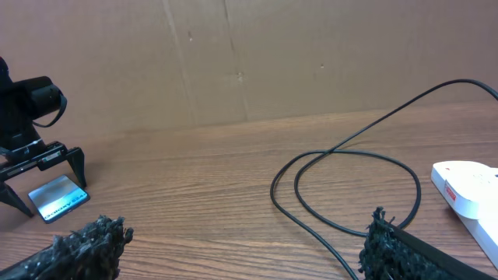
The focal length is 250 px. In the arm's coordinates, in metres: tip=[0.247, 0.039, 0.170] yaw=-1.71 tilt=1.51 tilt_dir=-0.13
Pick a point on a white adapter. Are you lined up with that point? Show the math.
White adapter: at (464, 179)
Going straight down, the gripper lands: below the picture
Gap right in the picture ≈ 0.213 m
Gap up in the picture ≈ 0.151 m
Picture right, in the arm's axes = (cos(yaw), sin(yaw)) = (cos(-1.71), sin(-1.71)) = (-0.139, -0.990)
Picture up, in the arm's axes = (-sin(yaw), cos(yaw)) = (0.990, -0.139)
Move = gap right · picture right + gap up · picture up = 0.213 · (-0.139, -0.990) + 0.151 · (0.990, -0.139) = (0.120, -0.232) m
New position = tip + move = (0.247, 0.039) + (0.120, -0.232) = (0.367, -0.193) m
Distance to move = √(0.120² + (-0.232)²) = 0.261 m
Lined up (within 0.02 m)? 0.261 ≥ 0.02, so no
